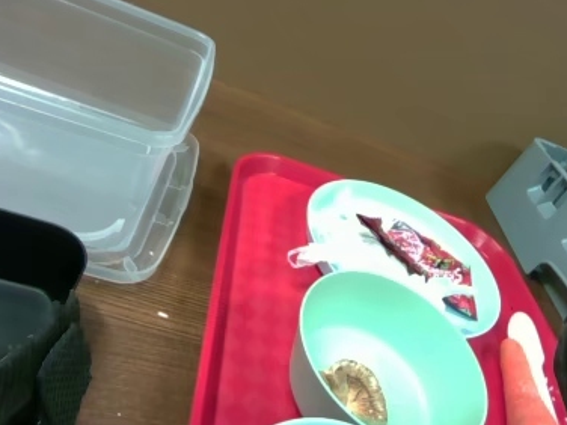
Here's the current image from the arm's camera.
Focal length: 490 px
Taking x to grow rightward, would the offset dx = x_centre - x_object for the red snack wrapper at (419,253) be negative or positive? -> negative
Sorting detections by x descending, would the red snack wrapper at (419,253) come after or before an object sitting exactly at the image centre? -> before
